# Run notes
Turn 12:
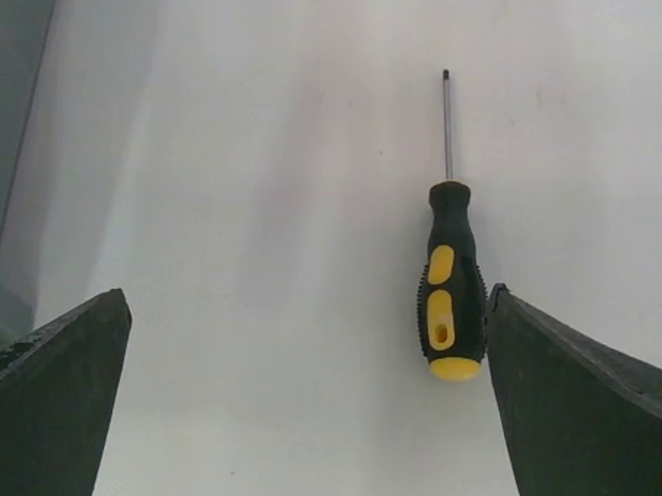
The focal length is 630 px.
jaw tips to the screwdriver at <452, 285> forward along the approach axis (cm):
5.2
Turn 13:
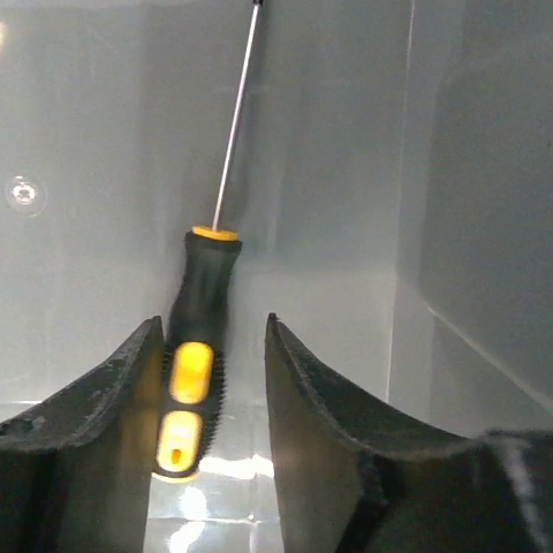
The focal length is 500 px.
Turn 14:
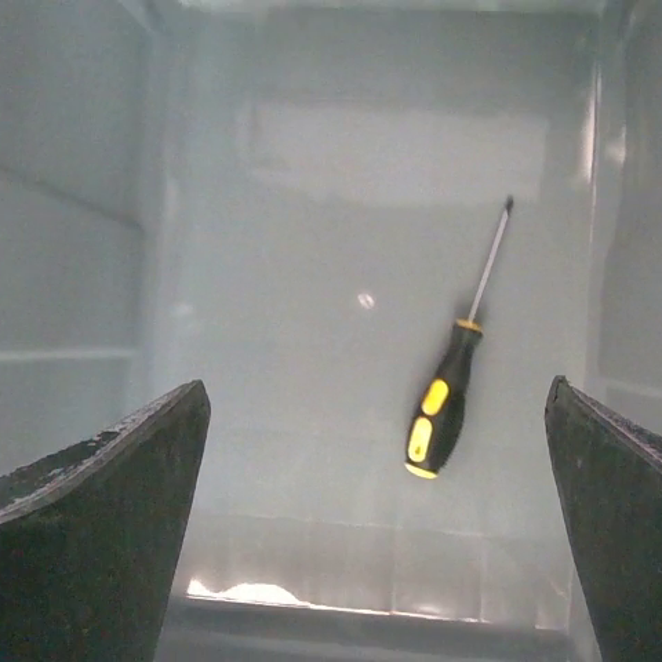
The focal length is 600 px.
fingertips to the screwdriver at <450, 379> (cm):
17.5
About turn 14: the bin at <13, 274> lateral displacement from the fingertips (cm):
left by 14.5
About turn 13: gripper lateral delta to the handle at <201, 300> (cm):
left by 0.4
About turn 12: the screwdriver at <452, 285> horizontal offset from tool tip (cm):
right by 5.4
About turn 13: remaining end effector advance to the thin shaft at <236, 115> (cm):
5.7
